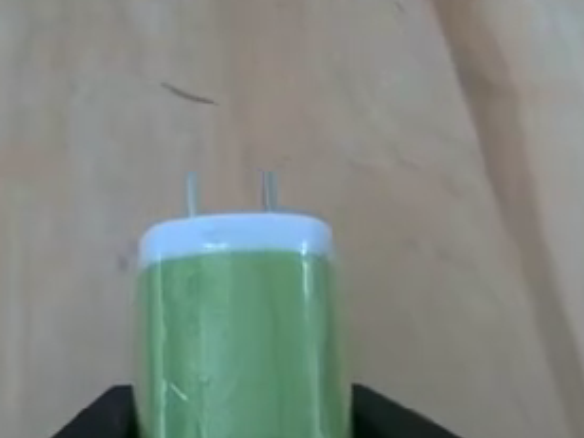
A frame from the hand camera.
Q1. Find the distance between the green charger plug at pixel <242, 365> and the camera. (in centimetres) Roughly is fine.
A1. 9

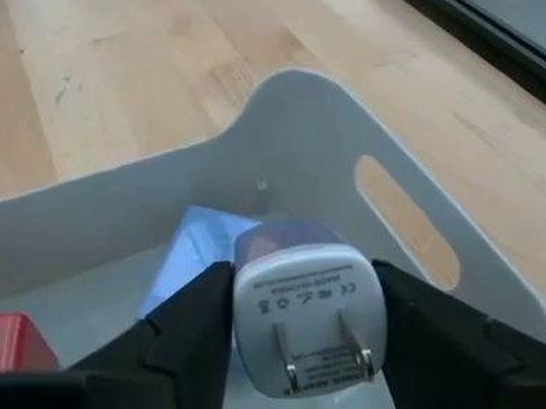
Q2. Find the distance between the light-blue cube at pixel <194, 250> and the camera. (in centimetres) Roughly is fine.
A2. 18

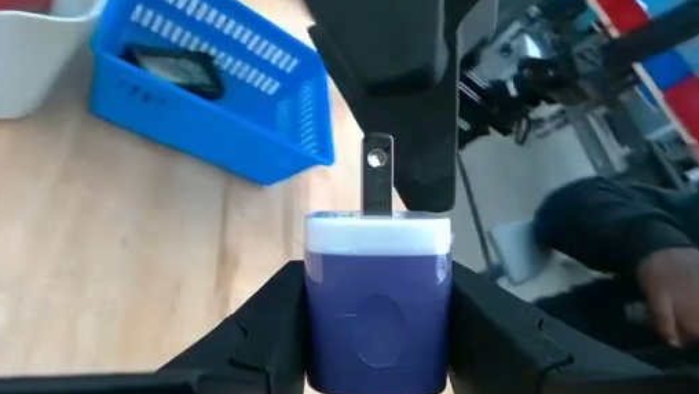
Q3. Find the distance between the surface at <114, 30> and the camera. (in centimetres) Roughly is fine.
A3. 26

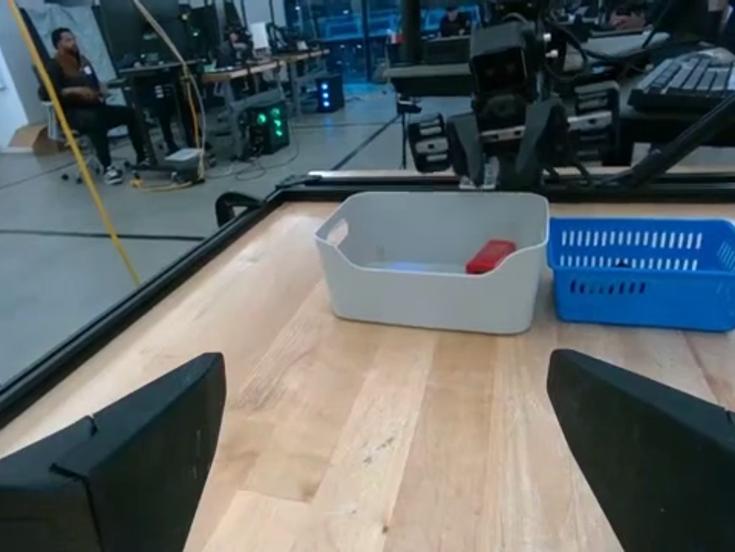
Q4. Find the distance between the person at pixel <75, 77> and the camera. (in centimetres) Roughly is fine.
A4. 360

